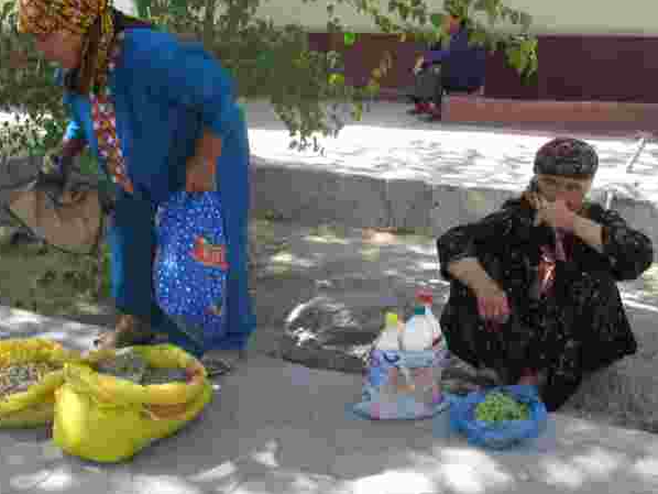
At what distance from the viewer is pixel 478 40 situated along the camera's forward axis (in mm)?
4353

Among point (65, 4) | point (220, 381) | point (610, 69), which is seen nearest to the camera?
point (65, 4)

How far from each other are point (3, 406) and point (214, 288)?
0.73 metres

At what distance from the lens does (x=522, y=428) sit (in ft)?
9.33

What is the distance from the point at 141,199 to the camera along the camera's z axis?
3.28 metres

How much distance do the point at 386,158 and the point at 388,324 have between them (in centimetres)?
393

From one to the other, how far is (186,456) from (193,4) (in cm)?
240

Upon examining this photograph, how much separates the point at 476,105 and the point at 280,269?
3669 mm

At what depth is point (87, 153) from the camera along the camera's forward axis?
169 inches

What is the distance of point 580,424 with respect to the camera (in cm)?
302

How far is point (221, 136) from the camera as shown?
9.88 feet

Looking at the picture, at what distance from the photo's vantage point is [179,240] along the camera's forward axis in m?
3.08

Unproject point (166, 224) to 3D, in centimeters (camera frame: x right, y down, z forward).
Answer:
(-52, -7, 314)

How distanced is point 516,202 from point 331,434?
40.1 inches

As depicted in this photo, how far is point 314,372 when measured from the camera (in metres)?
3.41

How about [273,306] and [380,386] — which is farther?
[273,306]

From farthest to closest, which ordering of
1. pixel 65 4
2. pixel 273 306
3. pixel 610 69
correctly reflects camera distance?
pixel 610 69, pixel 273 306, pixel 65 4

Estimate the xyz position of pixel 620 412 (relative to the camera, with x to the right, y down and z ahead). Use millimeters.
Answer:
(1065, 606, 3704)

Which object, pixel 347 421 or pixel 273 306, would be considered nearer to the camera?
pixel 347 421

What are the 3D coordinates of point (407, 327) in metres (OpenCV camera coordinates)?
(0.24, 0.25, 3.05)

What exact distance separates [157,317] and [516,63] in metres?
1.96

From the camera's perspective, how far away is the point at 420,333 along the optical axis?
3.02 m

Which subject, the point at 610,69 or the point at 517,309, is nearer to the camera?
the point at 517,309
